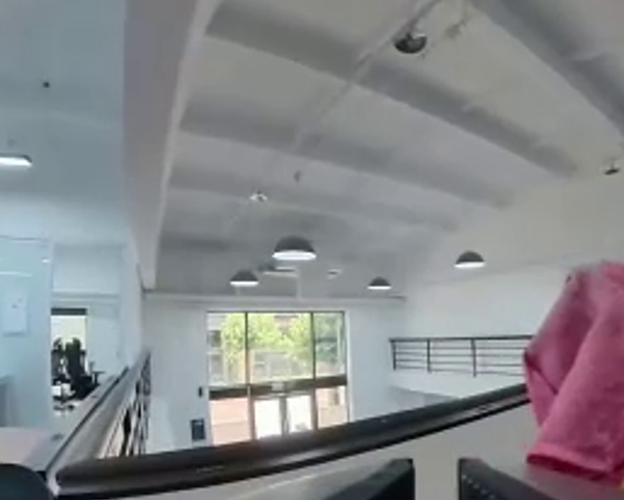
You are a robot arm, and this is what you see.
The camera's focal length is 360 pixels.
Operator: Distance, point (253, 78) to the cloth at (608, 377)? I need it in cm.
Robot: 405.1 centimeters.
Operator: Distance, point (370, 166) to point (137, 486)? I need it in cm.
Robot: 488.0 centimeters.
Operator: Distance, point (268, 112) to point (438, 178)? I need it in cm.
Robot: 270.8 centimeters.
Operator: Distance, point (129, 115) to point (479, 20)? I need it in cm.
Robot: 265.4 centimeters.
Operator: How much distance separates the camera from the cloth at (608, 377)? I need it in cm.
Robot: 13.2 centimeters.
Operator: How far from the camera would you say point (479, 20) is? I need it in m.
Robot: 2.581 meters.
